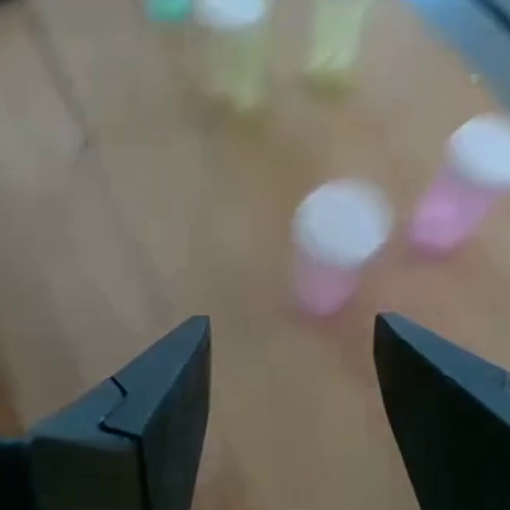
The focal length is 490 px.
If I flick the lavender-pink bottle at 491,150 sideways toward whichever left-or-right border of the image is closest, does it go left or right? right
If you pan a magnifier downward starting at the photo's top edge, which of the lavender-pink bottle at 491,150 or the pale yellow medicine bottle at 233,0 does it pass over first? the pale yellow medicine bottle
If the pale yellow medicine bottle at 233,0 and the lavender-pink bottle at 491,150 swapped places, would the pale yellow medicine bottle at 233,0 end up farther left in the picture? no
